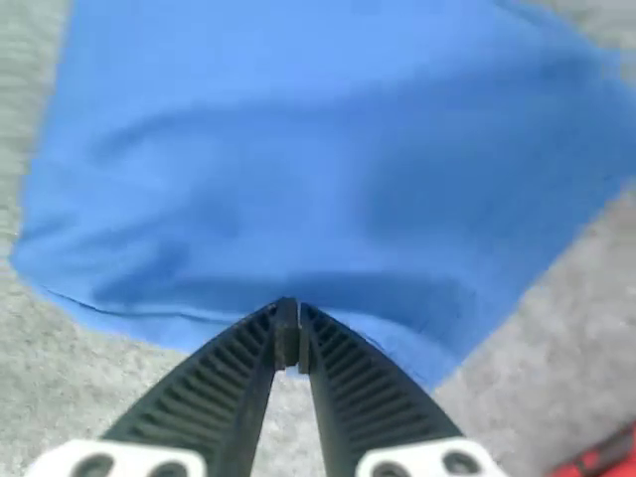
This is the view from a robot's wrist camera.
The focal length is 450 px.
[INFO] distance to pixel (44, 251) minus distance to pixel (343, 428) (mm): 74
[INFO] Euclidean pixel (217, 197)–pixel (550, 164) (mm): 119
[INFO] pixel (550, 164) depth (mm): 160
[INFO] camera depth of pixel (407, 458) (mm): 74
[INFO] distance between pixel (44, 251) and pixel (343, 428) (mm): 130
[INFO] proximity winner pixel (518, 449) vs pixel (217, 197): pixel (217, 197)
[INFO] pixel (538, 116) depth estimate (mm): 154
[INFO] distance from pixel (538, 116) to pixel (518, 449) (mm): 151
